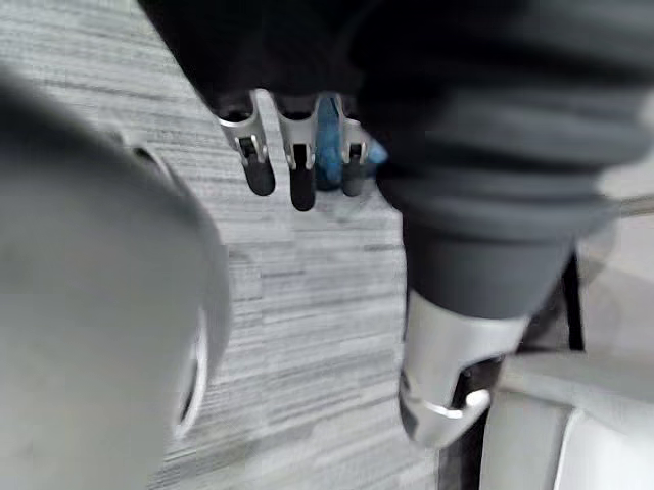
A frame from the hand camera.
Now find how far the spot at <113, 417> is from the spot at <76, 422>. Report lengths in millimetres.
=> The Euclidean distance from the spot at <76, 422> to the spot at <113, 417> measures 14 mm.
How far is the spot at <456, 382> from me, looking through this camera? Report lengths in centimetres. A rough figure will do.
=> Along the camera's viewing axis, the spot at <456, 382> is 7 cm out.
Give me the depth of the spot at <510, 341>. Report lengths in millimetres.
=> The distance from the camera to the spot at <510, 341> is 64 mm.
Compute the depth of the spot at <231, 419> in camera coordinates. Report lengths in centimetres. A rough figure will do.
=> The distance between the lens and the spot at <231, 419> is 54 cm.
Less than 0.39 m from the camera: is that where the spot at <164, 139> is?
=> No
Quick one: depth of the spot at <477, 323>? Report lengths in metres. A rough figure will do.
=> From the viewpoint of this photo, the spot at <477, 323> is 0.06 m away.
